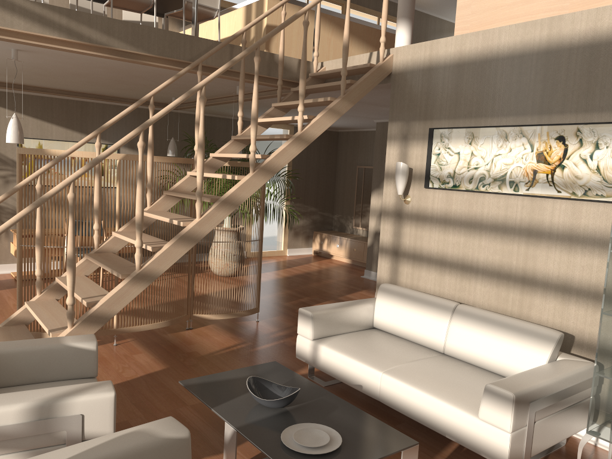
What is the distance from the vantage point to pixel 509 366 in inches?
128

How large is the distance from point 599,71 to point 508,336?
1733 mm

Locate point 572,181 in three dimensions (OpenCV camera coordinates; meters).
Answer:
(1.72, -0.31, 3.41)

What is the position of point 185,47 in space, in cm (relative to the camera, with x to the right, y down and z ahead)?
(-104, -158, 459)

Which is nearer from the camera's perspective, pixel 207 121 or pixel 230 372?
pixel 230 372

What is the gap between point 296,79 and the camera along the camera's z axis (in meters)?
5.33

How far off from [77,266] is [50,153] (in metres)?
0.92

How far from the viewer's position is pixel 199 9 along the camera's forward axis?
543cm

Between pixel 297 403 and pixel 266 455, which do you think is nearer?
pixel 266 455

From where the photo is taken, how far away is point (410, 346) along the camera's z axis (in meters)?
3.75

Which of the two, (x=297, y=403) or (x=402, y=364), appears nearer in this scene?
(x=297, y=403)

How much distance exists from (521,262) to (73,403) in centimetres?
294

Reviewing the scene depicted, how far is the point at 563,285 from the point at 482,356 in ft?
2.37

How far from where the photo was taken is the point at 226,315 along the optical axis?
205 inches

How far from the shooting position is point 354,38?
704cm

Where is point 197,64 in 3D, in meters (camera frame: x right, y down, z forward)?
(-0.93, -1.41, 4.55)

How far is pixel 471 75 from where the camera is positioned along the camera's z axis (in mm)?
4008

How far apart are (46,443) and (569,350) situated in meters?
3.07

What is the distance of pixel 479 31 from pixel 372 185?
13.8 feet

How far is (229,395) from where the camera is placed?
118 inches

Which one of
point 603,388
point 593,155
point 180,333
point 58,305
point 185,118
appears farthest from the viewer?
point 185,118

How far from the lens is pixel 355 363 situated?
3470 millimetres

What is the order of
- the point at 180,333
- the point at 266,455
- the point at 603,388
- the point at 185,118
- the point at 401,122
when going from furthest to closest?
the point at 185,118 → the point at 180,333 → the point at 401,122 → the point at 603,388 → the point at 266,455
